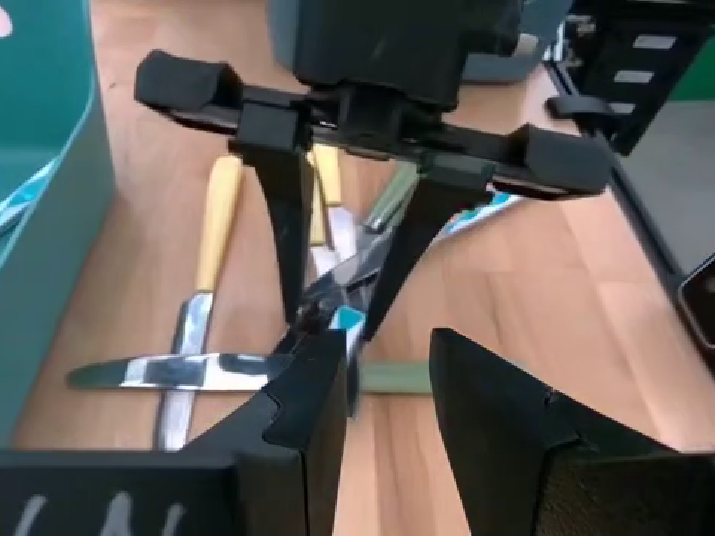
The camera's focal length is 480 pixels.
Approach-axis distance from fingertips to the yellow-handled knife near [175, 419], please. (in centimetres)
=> roughly 9.2 centimetres
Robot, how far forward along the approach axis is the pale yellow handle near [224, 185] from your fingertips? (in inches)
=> roughly 8.5 inches
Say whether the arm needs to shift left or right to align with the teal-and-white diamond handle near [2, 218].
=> left
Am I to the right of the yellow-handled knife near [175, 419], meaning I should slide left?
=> yep
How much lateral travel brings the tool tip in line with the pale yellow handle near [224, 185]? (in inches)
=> left: 3.4 inches
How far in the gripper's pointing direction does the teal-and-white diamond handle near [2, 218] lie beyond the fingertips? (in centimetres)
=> roughly 17.8 centimetres
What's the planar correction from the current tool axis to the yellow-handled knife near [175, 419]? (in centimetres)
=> left: 8.9 centimetres, then down: 8.6 centimetres
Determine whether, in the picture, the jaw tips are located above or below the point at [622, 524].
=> above
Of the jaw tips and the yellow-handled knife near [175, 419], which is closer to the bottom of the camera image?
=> the yellow-handled knife near [175, 419]
